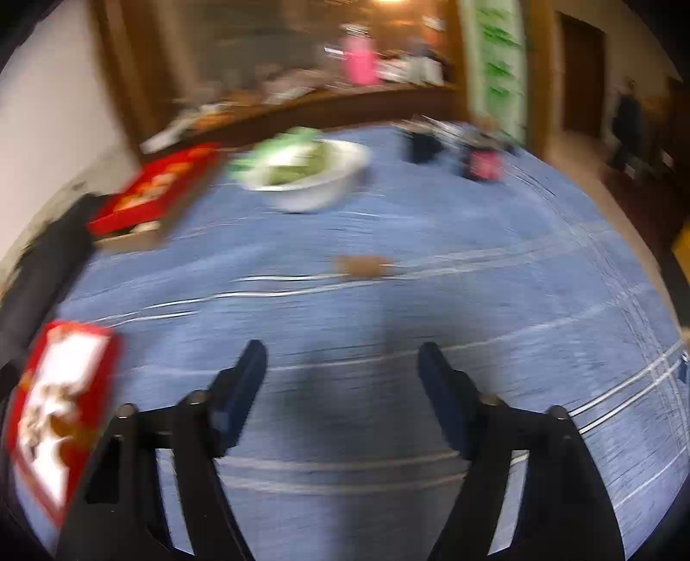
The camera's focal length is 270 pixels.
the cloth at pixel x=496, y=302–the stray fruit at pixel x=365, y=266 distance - 11 cm
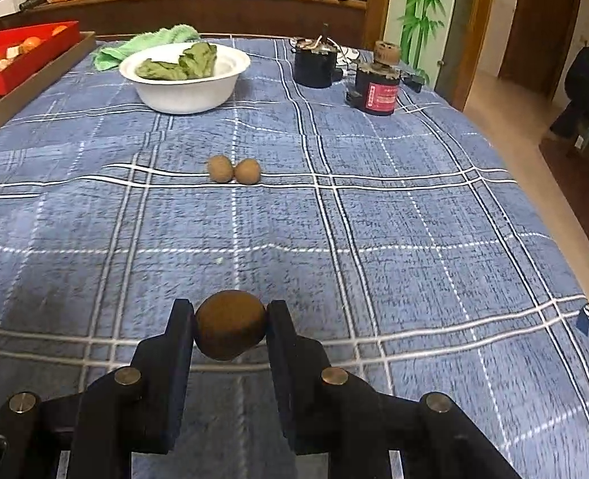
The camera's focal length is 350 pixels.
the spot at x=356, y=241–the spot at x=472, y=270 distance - 10 cm
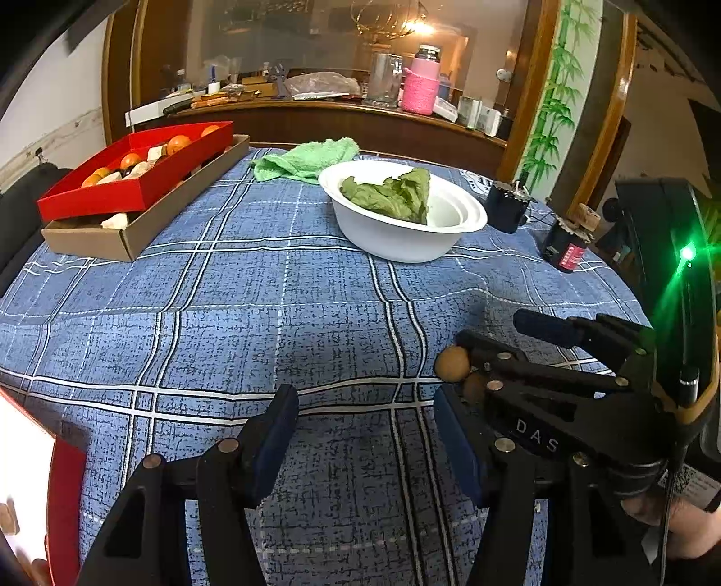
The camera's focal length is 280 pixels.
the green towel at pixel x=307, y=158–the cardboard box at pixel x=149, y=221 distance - 22 cm
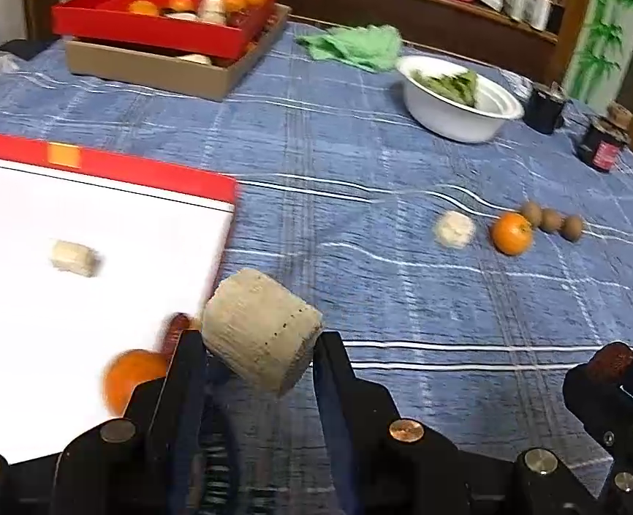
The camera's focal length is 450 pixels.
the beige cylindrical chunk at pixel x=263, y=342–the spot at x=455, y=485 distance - 6 cm
